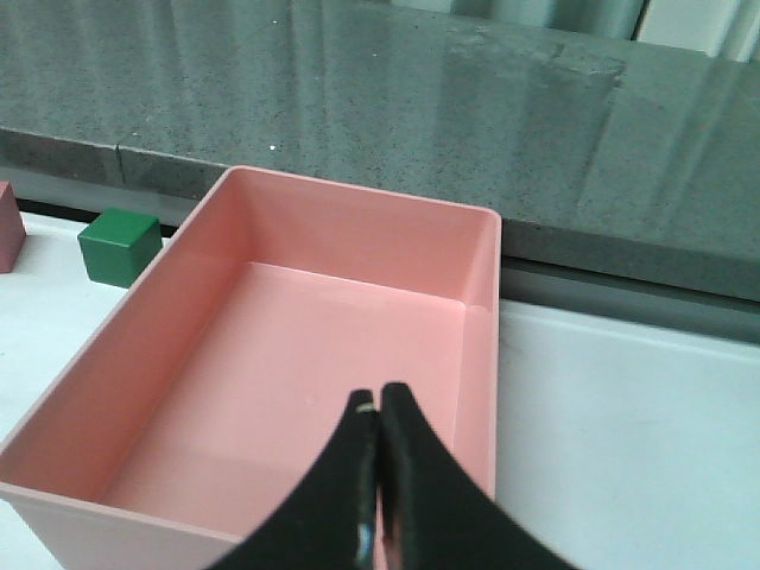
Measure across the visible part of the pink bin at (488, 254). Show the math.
Real size ≈ 24.7 cm
Edge pixels: (65, 368), (496, 368)
Size in the image = 496 - 65 = 431 px
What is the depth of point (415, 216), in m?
0.506
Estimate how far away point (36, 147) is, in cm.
54.0
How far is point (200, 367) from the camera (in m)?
0.455
